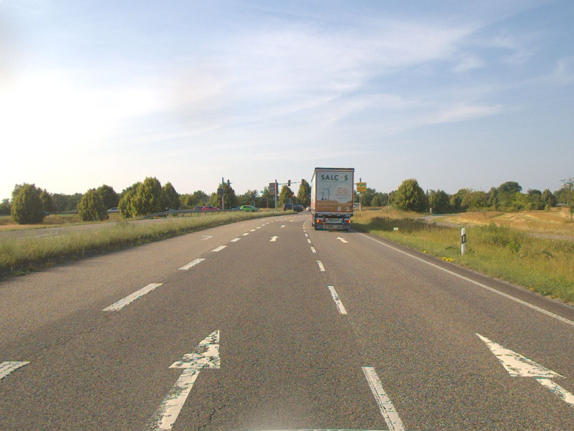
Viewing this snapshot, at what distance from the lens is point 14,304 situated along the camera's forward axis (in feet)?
30.0

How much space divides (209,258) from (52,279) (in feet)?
18.7

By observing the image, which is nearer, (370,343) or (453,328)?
(370,343)

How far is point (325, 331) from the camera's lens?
23.8 ft

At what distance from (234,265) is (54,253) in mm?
4841

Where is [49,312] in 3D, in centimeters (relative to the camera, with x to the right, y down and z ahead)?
(-339, 133, 849)

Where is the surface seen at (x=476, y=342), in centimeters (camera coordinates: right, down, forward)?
(216, 138, 668)

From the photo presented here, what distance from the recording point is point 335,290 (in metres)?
11.0

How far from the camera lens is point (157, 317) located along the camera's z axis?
26.7 ft

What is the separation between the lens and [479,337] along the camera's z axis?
276 inches

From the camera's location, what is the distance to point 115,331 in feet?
23.8

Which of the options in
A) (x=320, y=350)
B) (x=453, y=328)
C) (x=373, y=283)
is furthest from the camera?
(x=373, y=283)

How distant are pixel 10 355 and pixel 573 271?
1268 cm

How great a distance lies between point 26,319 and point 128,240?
49.9 ft

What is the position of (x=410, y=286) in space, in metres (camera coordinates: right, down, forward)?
(2.43, 1.33, 11.50)

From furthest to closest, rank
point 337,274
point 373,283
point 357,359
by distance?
point 337,274, point 373,283, point 357,359

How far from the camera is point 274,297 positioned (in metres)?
10.1

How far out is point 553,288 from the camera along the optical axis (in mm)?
10872

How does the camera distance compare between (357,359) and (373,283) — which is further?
(373,283)

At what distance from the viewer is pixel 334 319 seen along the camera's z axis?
808cm

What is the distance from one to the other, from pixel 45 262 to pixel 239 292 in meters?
6.92

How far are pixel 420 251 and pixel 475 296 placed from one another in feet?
36.2

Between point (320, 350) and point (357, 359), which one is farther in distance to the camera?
point (320, 350)
